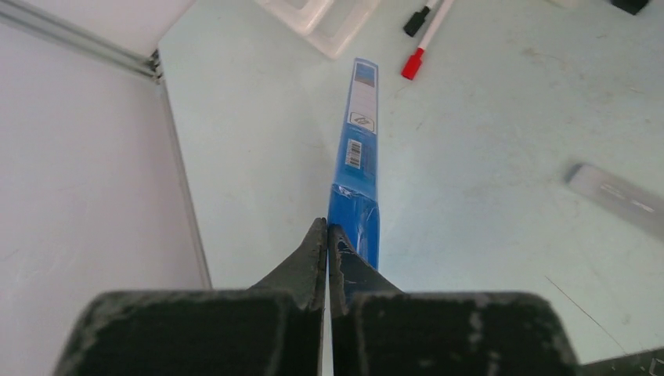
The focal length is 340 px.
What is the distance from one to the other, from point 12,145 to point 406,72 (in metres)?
0.52

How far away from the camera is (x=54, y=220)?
0.45 meters

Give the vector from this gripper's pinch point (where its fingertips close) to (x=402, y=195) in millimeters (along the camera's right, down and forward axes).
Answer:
(78, -11, 222)

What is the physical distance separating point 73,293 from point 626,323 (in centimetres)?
58.9

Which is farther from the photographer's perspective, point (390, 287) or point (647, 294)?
point (647, 294)

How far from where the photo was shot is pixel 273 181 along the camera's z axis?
469 mm

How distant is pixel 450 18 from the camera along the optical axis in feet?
1.20

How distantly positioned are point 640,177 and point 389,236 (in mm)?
223

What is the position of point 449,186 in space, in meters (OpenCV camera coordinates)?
(0.119, -0.003, 0.348)

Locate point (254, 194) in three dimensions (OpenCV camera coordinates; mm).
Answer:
(-113, 8, 484)

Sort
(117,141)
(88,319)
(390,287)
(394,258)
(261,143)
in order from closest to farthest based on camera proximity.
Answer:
(88,319), (390,287), (394,258), (261,143), (117,141)

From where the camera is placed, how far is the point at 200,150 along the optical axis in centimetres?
55.7

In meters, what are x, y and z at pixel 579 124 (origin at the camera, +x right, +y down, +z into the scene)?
(0.219, -0.057, 0.296)

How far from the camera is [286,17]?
36.1cm

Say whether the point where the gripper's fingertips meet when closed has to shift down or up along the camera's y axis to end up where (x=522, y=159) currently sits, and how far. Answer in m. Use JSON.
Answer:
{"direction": "up", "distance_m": 0.046}

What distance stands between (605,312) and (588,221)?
0.07 meters

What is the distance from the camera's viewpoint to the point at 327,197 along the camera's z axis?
0.42 meters

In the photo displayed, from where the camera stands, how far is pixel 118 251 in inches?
19.53

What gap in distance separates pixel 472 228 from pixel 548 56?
7.00 inches

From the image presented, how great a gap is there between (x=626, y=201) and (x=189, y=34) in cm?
66.9

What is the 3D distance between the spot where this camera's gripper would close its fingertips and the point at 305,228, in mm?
287

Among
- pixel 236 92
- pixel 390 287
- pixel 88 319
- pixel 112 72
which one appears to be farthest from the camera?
pixel 112 72

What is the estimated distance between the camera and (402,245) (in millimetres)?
366

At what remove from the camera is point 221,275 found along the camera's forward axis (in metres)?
0.50

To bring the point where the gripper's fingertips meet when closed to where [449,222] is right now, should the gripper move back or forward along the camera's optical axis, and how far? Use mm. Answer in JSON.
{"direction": "forward", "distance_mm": 194}

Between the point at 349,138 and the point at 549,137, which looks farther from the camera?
the point at 549,137

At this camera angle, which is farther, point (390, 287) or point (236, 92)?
point (236, 92)
